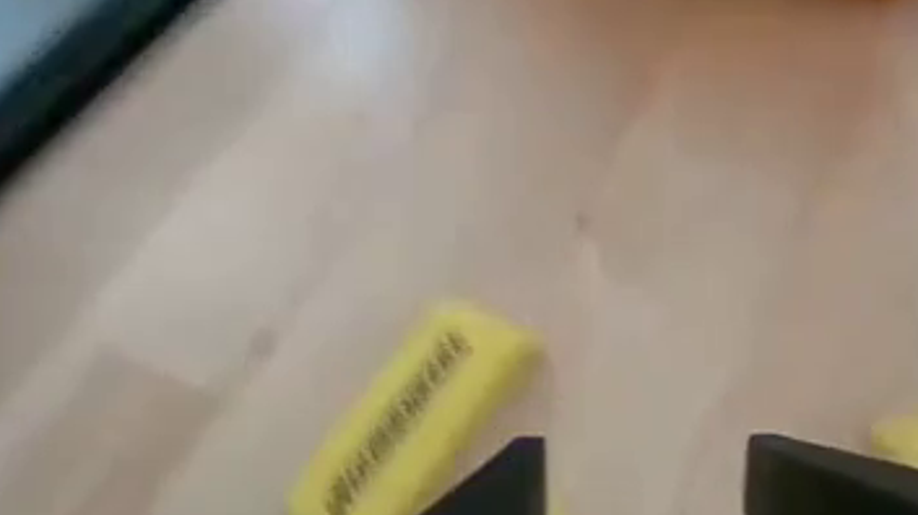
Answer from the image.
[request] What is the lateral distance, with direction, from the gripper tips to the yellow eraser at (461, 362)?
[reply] left: 1.3 inches
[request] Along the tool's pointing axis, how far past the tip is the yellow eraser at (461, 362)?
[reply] 2.3 inches
